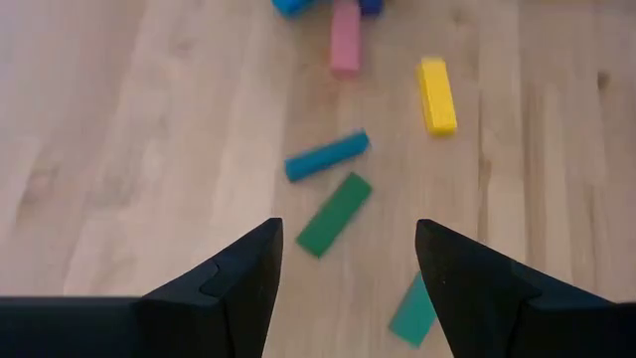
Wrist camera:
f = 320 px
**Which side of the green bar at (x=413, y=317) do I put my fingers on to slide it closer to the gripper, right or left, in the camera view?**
Right.

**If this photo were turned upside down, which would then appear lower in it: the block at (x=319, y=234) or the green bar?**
The block.

